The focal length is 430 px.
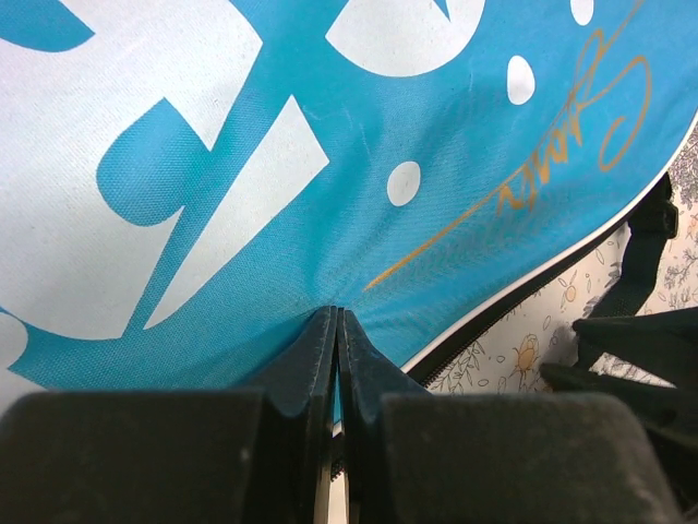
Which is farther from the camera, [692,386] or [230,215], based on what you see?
[692,386]

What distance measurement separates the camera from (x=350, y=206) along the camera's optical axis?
0.443ft

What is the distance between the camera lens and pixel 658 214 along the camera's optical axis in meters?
0.238

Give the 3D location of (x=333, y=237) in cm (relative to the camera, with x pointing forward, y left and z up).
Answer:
(13.4, 0.2, 0.9)

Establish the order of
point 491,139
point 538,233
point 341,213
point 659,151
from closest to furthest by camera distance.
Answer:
point 341,213 < point 491,139 < point 538,233 < point 659,151

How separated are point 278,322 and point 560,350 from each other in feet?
0.589

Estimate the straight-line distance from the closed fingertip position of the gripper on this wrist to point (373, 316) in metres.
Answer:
0.013

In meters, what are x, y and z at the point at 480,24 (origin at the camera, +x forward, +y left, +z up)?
(0.146, -0.048, 0.083)

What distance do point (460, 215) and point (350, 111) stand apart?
6.0cm

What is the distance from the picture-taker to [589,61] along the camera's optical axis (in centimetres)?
18.8

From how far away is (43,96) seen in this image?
0.303ft

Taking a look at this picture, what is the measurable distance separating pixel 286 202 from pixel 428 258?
62 millimetres

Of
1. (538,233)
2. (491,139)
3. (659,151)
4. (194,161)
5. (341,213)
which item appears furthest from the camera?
(659,151)

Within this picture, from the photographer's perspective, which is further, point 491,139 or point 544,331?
point 544,331

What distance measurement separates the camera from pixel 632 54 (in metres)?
0.202

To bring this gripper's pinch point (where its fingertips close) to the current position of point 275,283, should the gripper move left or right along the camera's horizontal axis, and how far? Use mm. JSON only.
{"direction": "left", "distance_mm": 18}

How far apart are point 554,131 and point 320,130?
111mm

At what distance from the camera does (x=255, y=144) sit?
0.115 meters

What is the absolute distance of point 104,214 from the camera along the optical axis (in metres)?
0.100

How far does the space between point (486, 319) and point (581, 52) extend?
4.86 inches

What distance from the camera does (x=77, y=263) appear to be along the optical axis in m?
0.099

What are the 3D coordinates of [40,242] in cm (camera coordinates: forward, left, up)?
(9.5, 6.7, 0.5)

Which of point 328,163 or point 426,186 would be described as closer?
point 328,163

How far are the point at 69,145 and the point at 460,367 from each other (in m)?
0.170

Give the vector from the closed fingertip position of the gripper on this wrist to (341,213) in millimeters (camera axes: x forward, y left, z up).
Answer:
(-15, -2, 34)

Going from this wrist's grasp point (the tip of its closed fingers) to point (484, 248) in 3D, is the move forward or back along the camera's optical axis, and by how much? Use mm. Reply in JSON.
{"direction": "forward", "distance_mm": 23}

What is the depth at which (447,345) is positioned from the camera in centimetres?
17.0
